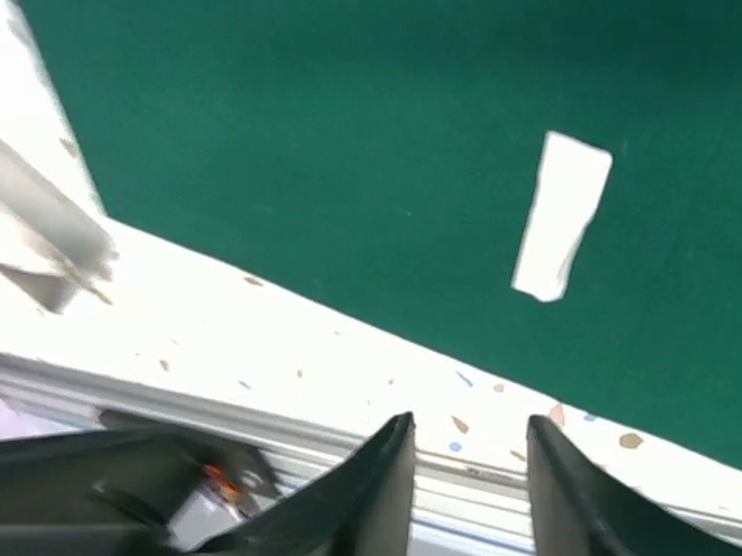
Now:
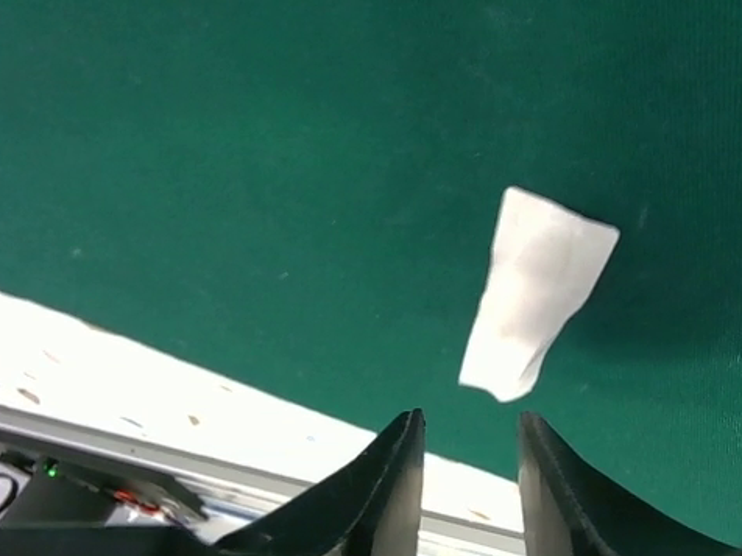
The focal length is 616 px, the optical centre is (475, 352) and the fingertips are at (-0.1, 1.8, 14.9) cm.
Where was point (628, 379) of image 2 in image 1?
[625, 276]
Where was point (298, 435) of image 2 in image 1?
[384, 375]
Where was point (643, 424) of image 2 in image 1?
[637, 319]
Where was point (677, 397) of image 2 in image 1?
[658, 290]
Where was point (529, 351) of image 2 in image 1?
[561, 256]
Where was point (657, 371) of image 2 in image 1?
[642, 267]
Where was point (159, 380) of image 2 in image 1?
[286, 331]
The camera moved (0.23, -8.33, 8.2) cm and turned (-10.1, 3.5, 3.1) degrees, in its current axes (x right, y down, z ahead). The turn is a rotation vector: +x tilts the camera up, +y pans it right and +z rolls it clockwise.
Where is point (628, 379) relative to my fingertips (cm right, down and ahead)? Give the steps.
In image 1: (625, 276)
Lens distortion: small
Without the rotation = (625, 276) rotated by (10.1, -3.5, -3.1) degrees = (583, 157)
Parallax in y = 157 - 379 = -222 px
Pixels from centre = 157 - 352 = -195 px
Depth = (focal length · move down - pixels from centre · move ahead) / parallax = (616 · (-8.33) - (-195) · 8.2) / (-222) = (-5131.28 - (-1599)) / (-222) = -3532.28 / (-222) = 15.9 cm
Right of the camera = (x - centre x) · depth / focal length = (628 - 475) · 15.9 / 616 = 3.9 cm
Down from the camera = (y - centre y) · depth / focal length = (379 - 352) · 15.9 / 616 = 0.7 cm
From the fingertips = (right, down, depth) - fingertips = (3.9, 0.7, 15.9) - (-0.1, 1.8, 14.9) = (4.0, -1.1, 1.0) cm
Between the fingers? maybe
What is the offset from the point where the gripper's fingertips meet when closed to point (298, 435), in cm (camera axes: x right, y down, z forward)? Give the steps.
In image 1: (384, 375)
Lens distortion: small
Without the rotation = (384, 375) rotated by (10.1, -3.5, -3.1) degrees = (343, 272)
Parallax in y = 272 - 435 = -163 px
Pixels from centre = 272 - 352 = -80 px
Depth = (focal length · move down - pixels from centre · move ahead) / parallax = (616 · (-8.33) - (-80) · 8.2) / (-163) = (-5131.28 - (-656)) / (-163) = -4475.28 / (-163) = 27.5 cm
Right of the camera = (x - centre x) · depth / focal length = (298 - 475) · 27.5 / 616 = -7.9 cm
Down from the camera = (y - centre y) · depth / focal length = (435 - 352) · 27.5 / 616 = 3.7 cm
From the fingertips = (right, down, depth) - fingertips = (-7.9, 3.7, 27.5) - (-0.1, 1.8, 14.9) = (-7.8, 1.9, 12.6) cm
Between the fingers? no
